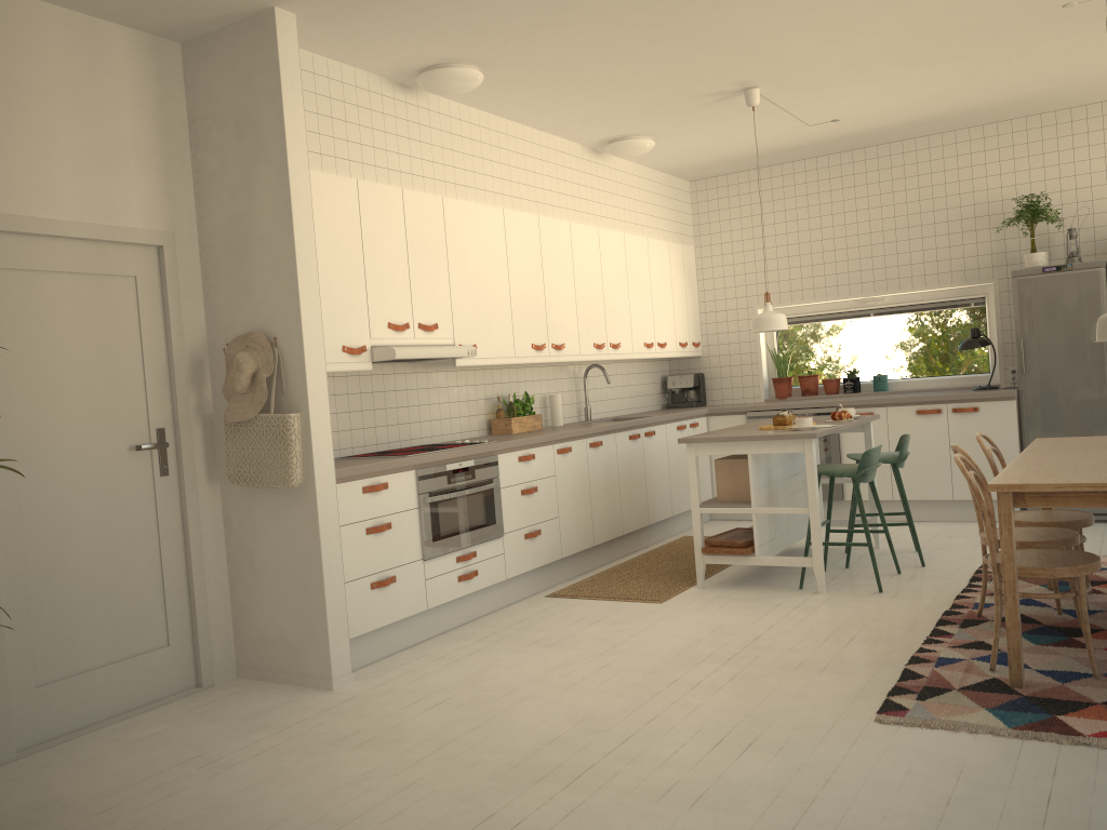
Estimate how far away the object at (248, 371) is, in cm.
415.7
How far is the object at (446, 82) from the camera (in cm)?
503.0
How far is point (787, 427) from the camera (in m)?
5.61
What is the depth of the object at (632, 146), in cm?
679.4
